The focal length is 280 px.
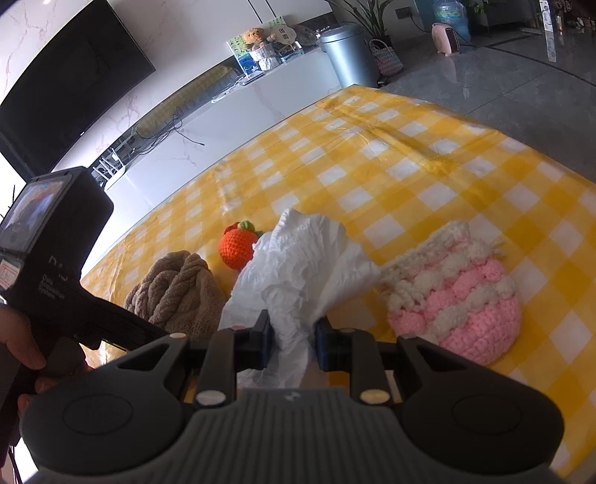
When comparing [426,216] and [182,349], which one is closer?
[182,349]

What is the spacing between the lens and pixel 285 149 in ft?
1.27

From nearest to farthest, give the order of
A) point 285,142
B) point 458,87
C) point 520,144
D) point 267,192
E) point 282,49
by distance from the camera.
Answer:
point 520,144 → point 267,192 → point 285,142 → point 458,87 → point 282,49

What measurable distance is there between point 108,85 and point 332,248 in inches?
67.61

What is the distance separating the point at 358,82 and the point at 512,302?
1515 millimetres

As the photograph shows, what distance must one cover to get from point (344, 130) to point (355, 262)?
272 mm

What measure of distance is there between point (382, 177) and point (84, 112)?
1.74 meters

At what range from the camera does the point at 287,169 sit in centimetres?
34.6

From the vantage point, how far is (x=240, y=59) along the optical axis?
1369 mm

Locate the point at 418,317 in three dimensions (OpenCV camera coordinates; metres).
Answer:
(0.070, 0.038, 0.145)

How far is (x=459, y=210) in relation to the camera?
201 millimetres

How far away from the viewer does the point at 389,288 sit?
16.2 centimetres

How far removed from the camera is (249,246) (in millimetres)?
249

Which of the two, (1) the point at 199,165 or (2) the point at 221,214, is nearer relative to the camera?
(2) the point at 221,214

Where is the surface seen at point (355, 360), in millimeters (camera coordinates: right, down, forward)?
(18, 32, 77)

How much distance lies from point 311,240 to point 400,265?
0.199 ft

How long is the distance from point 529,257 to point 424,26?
94.24 inches

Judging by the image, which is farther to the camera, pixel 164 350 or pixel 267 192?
pixel 267 192

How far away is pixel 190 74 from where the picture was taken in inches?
53.16

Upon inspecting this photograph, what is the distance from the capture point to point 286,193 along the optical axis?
316mm

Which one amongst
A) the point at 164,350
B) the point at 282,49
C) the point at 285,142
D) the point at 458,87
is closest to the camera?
the point at 164,350

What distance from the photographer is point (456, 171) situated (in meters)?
0.23

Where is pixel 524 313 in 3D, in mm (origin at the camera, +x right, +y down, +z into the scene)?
(148, 41, 132)
